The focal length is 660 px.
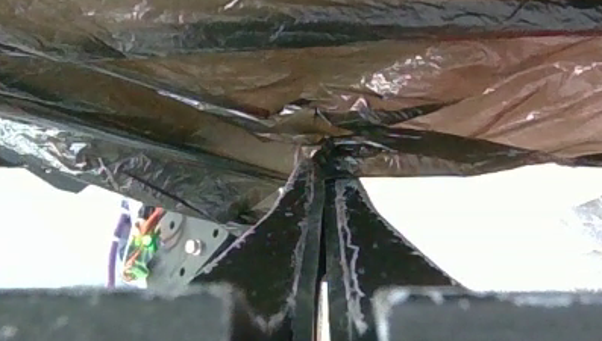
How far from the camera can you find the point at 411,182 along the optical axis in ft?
1.057

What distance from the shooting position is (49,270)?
2.058 ft

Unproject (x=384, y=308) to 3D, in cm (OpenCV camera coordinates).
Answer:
(0.5, 0.7, 3.6)

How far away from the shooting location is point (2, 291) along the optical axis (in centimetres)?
3.6

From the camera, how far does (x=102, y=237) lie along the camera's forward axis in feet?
1.843

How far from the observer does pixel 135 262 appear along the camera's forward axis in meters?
0.497

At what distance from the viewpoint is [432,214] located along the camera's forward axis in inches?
12.10

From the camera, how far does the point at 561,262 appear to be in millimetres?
254

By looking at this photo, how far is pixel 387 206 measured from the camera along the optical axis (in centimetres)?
33.1

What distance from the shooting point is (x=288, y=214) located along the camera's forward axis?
0.107 metres
